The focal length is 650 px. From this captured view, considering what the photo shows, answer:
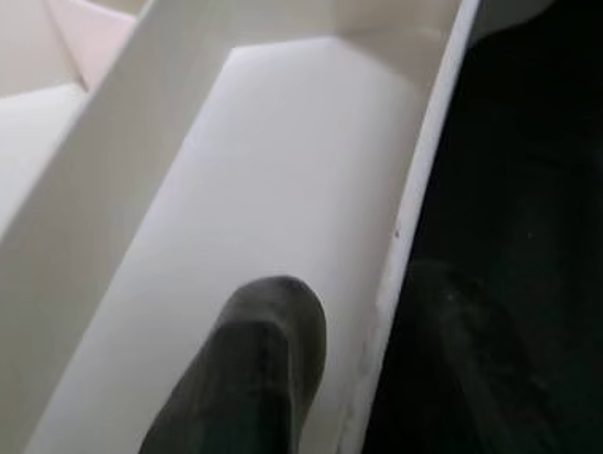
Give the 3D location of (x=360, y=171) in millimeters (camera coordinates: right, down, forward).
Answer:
(15, -14, 165)

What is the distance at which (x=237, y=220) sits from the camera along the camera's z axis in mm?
159

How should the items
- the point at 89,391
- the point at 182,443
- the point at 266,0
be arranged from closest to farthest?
the point at 182,443 < the point at 89,391 < the point at 266,0

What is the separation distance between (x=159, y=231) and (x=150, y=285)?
0.016 meters

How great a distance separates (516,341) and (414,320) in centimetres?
1.2

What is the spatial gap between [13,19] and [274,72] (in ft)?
0.242

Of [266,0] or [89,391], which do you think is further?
[266,0]

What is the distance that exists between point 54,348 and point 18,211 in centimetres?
3.2

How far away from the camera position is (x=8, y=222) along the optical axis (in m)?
0.113

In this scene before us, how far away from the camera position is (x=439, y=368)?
71 millimetres

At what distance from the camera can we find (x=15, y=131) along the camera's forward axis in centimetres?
18.4

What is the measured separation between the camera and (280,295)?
8.0cm

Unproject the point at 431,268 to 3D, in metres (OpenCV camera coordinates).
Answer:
(0.017, 0.005, 0.087)

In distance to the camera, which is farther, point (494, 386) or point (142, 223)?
point (142, 223)

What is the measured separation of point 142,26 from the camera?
0.152 meters

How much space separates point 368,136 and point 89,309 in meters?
0.083

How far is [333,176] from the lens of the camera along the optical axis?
6.51 inches

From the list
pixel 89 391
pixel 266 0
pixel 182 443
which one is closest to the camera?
pixel 182 443

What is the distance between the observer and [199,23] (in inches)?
7.00

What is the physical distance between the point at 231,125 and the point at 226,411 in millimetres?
126

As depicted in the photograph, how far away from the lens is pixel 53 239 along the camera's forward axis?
0.417ft

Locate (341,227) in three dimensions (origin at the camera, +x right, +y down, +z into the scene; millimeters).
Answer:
(9, 0, 154)
